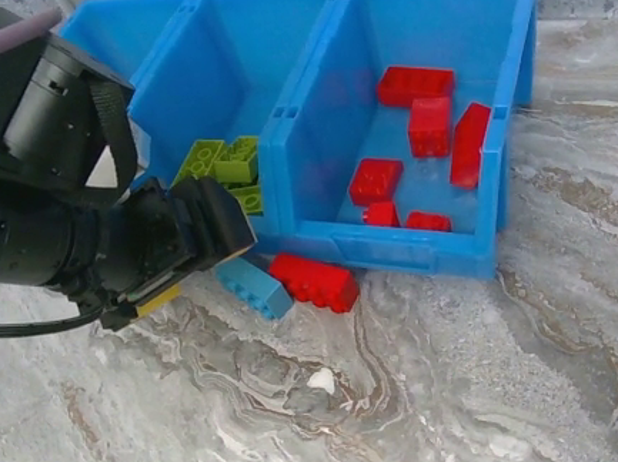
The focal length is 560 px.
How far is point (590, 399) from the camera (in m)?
0.345
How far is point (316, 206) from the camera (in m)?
0.434
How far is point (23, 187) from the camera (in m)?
0.267
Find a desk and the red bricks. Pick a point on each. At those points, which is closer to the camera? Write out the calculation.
Desk: at (458, 432), depth ~ 35.7 cm
Red bricks: at (430, 126), depth ~ 45.6 cm
Comparison: 35.7 < 45.6
Closer: desk
